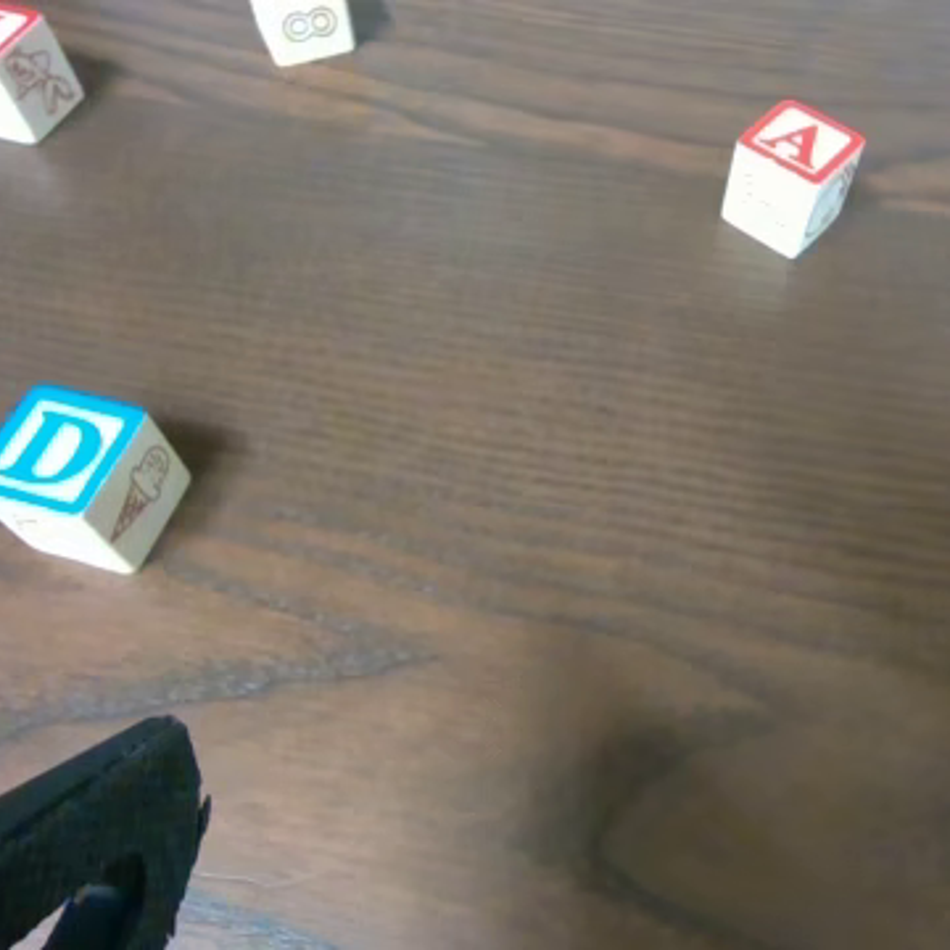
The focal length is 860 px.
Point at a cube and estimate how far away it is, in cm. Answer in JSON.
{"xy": [75, 476], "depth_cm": 18.9}
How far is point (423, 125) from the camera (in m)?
0.301
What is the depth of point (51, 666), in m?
0.197
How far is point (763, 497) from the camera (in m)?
0.230
